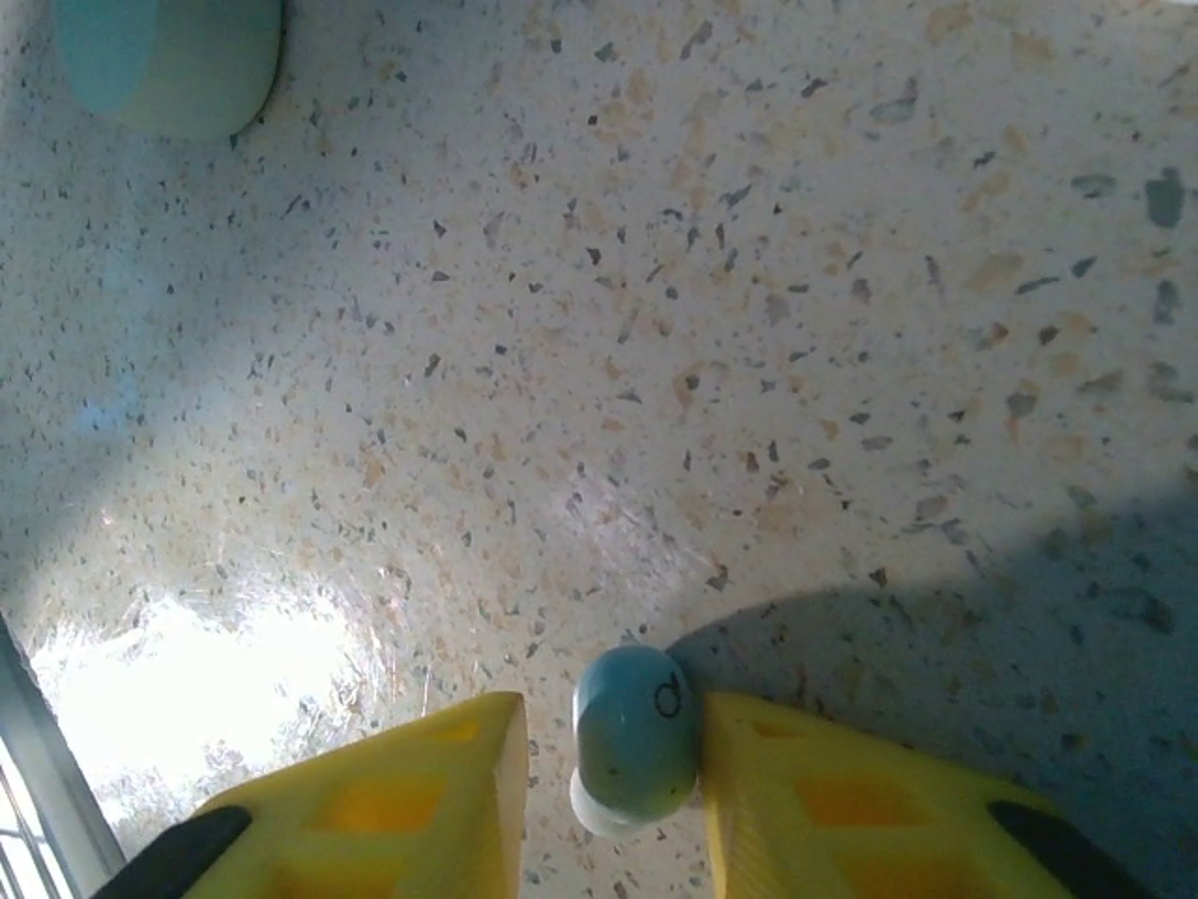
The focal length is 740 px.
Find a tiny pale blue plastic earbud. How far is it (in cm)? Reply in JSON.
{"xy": [633, 701], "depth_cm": 9.2}
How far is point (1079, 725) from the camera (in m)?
0.074
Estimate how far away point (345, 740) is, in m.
0.143
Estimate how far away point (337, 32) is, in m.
0.128
